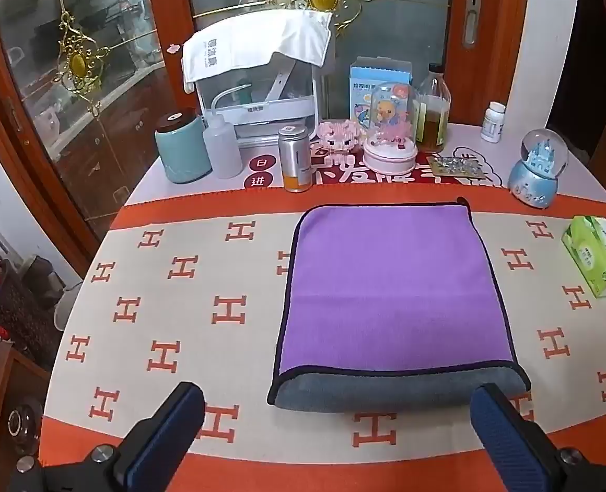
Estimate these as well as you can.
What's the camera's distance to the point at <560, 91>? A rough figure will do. 221 centimeters.
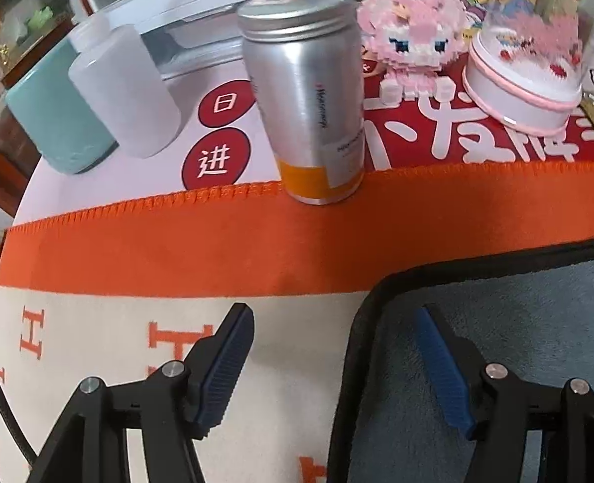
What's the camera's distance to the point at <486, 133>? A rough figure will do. 18 centimeters.
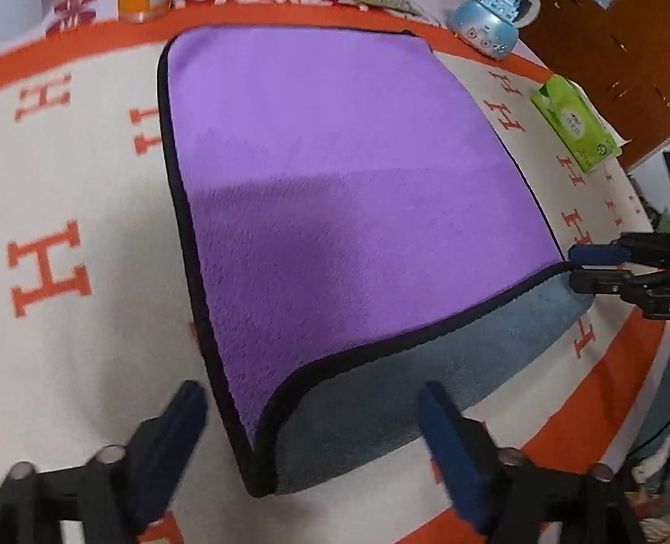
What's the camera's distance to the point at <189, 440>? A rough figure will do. 9 centimeters.
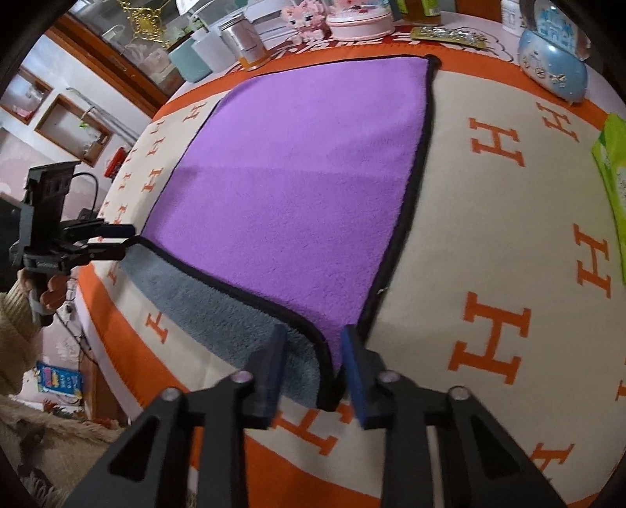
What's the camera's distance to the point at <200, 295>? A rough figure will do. 17 centimeters.
